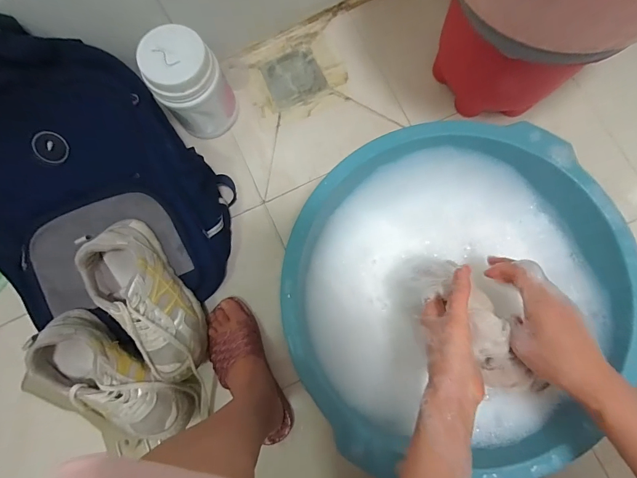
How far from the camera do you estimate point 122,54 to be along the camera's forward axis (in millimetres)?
519

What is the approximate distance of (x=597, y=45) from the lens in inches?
13.98

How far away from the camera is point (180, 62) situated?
49.4cm

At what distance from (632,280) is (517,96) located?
309 millimetres

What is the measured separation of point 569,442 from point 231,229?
53.7 cm

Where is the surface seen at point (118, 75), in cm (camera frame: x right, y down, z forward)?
(-29.9, -24.5, 51.5)

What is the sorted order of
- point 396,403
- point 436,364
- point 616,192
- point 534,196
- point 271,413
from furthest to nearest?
point 616,192
point 271,413
point 534,196
point 396,403
point 436,364

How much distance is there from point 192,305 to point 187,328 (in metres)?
0.036

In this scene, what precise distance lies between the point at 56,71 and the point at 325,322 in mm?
510

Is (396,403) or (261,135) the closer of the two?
(396,403)

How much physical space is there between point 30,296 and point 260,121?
1.568ft

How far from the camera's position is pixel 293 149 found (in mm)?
632

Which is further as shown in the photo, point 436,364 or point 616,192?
point 616,192

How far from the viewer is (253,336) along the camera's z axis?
54.2cm

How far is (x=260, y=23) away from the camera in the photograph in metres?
0.662

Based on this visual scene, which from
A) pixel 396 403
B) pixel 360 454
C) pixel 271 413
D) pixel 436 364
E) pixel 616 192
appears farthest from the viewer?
pixel 616 192

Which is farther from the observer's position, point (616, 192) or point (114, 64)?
point (616, 192)

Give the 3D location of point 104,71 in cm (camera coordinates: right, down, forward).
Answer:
(-31.6, -24.8, 51.0)

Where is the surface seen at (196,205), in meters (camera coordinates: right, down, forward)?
(-0.190, -0.052, 0.533)

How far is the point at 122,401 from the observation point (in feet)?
1.602

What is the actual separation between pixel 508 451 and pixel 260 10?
78.2cm

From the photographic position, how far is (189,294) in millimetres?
542

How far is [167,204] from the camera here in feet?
1.756
